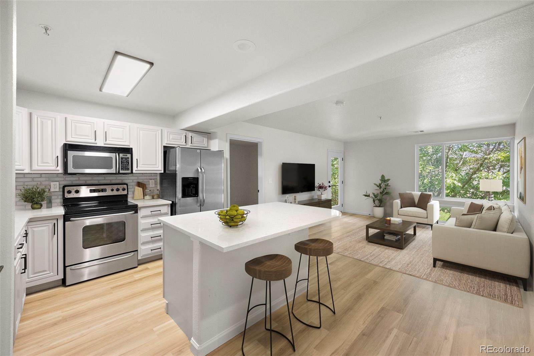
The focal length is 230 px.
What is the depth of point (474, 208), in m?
4.125
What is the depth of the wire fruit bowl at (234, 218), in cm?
183.0
